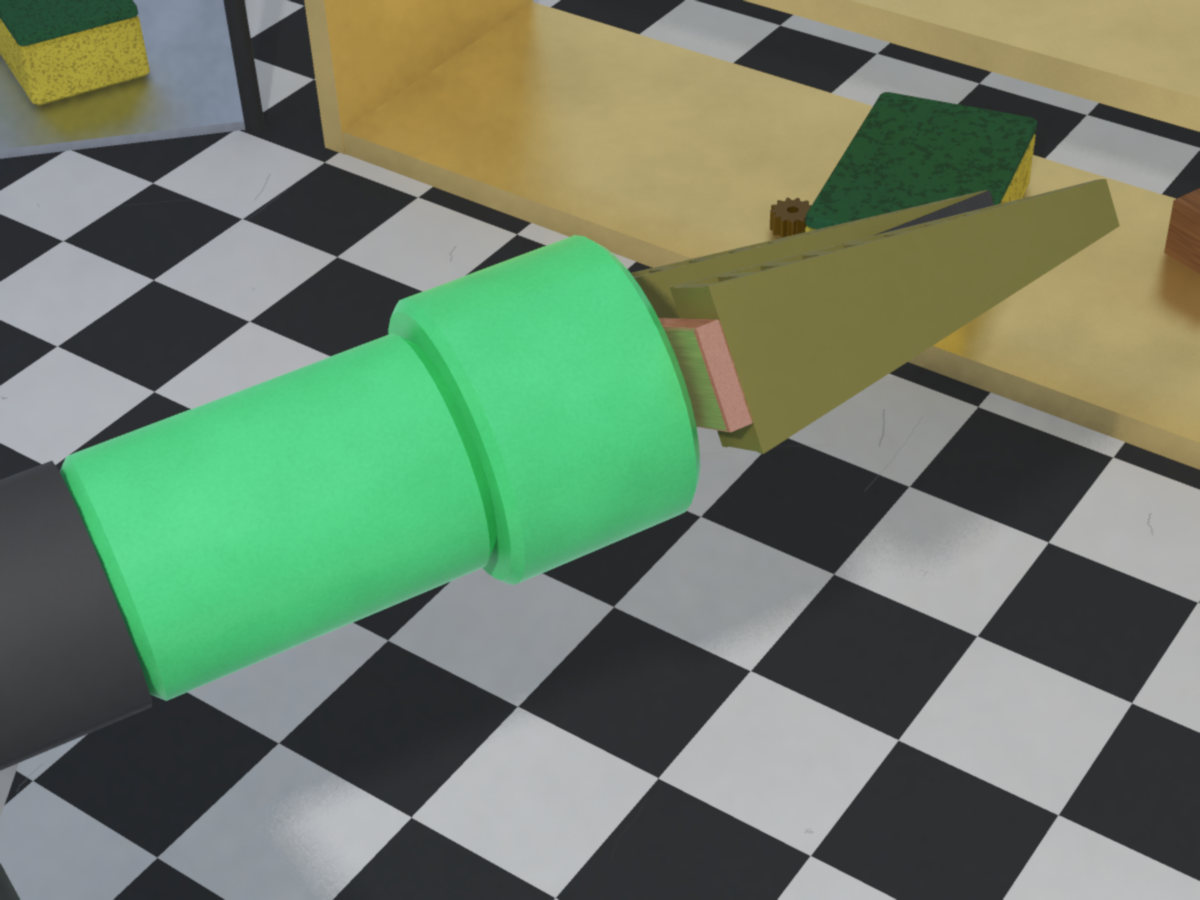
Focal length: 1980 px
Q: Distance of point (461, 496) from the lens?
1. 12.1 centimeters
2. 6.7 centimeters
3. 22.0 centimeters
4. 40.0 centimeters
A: 4. 40.0 centimeters
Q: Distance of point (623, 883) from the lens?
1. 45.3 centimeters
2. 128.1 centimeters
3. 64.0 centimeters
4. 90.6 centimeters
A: 3. 64.0 centimeters
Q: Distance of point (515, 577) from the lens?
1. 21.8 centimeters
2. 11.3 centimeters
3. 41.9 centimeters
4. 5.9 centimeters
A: 3. 41.9 centimeters
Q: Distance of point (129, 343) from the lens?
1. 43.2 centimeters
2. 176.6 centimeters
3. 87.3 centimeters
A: 3. 87.3 centimeters
